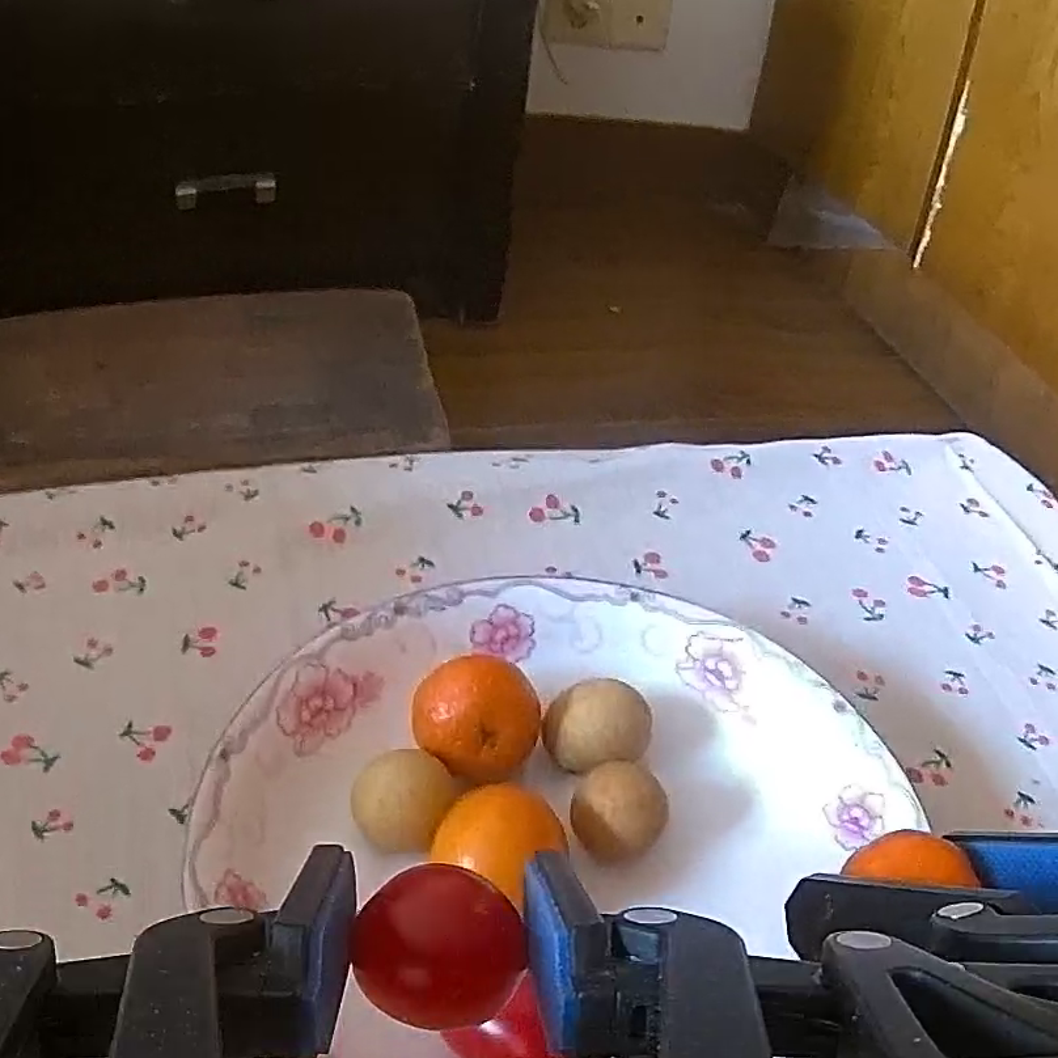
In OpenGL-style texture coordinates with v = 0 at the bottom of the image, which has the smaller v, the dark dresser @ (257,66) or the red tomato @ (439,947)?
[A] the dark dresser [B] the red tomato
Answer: [B]
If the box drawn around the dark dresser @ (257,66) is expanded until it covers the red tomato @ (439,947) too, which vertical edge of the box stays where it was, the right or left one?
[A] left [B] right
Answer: [A]
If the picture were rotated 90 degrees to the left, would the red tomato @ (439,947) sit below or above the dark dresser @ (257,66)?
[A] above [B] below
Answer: [A]
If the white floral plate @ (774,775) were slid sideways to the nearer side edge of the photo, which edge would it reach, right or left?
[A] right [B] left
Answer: [A]
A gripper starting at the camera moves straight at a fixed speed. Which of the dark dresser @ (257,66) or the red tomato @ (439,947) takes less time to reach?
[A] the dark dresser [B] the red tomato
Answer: [B]
